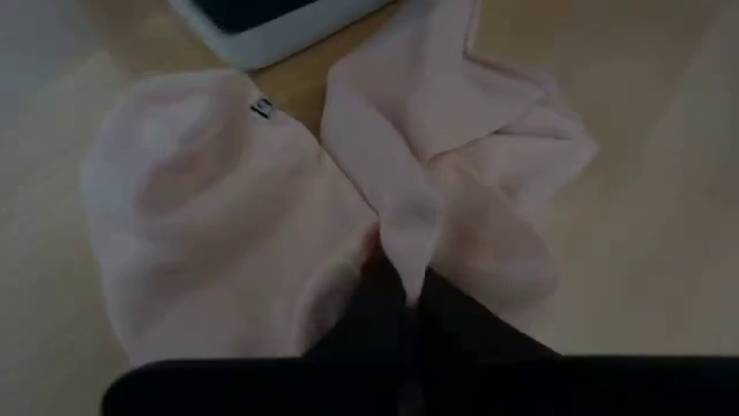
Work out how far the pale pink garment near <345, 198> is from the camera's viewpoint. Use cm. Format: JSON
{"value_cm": 11.4}
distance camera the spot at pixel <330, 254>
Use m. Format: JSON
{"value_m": 0.108}
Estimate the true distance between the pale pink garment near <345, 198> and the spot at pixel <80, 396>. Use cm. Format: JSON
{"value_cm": 8.6}
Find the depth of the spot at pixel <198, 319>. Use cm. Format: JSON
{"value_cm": 10.1}
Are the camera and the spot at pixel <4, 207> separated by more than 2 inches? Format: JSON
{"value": true}
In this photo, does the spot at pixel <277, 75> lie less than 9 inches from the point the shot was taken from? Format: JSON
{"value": true}
